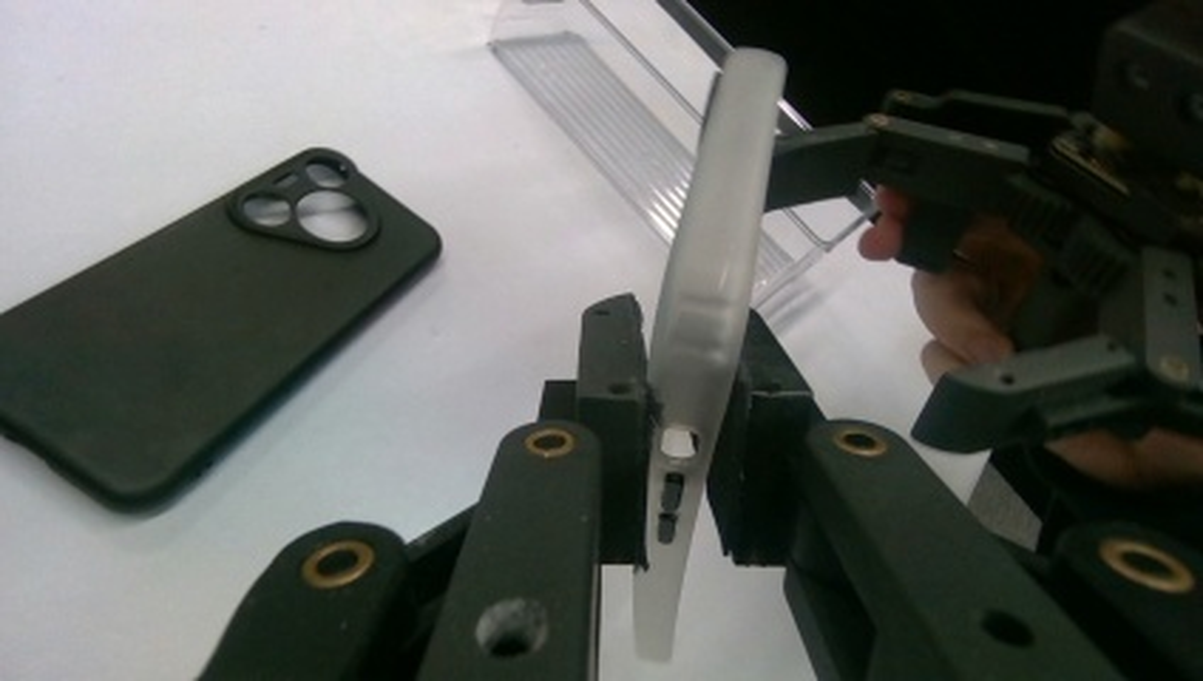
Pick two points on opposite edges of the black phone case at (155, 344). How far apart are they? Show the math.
Real span ≈ 16.0 cm
Endpoints: (38, 451), (350, 166)
Span in the image = √((350 - 38)² + (451 - 166)²) = 423 px
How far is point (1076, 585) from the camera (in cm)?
5.6
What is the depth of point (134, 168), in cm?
24.6
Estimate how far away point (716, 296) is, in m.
0.083
